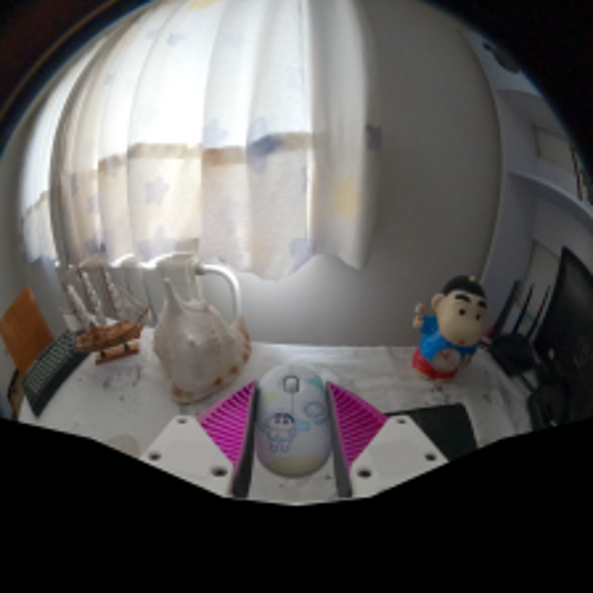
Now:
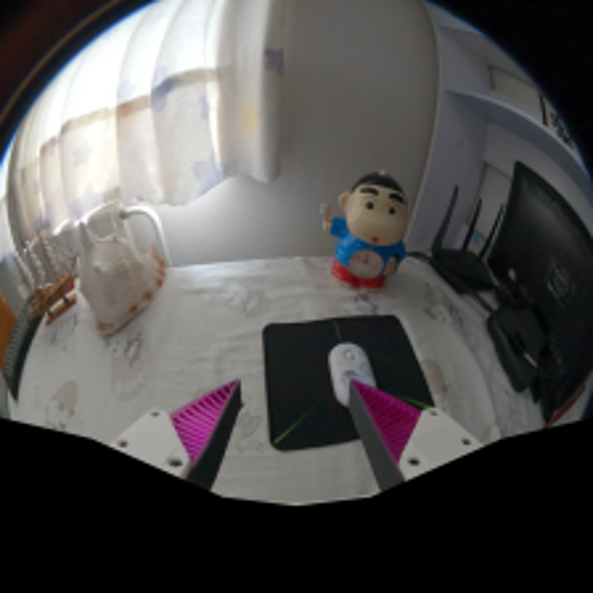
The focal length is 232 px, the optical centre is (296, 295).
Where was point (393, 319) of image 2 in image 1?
[460, 406]
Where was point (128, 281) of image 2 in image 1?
[219, 356]
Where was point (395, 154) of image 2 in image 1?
[465, 242]
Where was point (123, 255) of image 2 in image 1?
[215, 328]
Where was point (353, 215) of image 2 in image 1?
[444, 318]
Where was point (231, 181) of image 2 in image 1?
[318, 259]
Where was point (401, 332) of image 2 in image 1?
[465, 418]
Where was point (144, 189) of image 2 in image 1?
[229, 252]
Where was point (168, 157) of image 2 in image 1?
[264, 228]
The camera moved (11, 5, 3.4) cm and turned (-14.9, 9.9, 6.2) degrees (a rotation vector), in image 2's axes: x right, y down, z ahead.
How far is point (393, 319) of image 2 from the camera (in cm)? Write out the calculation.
Same point in image 1: (460, 406)
Lens distortion: too large to triangulate
Depth by eye ≈ 40.6 cm
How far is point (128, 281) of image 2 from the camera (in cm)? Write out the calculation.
Same point in image 1: (219, 356)
Lens distortion: too large to triangulate
Depth by eye ≈ 33.3 cm
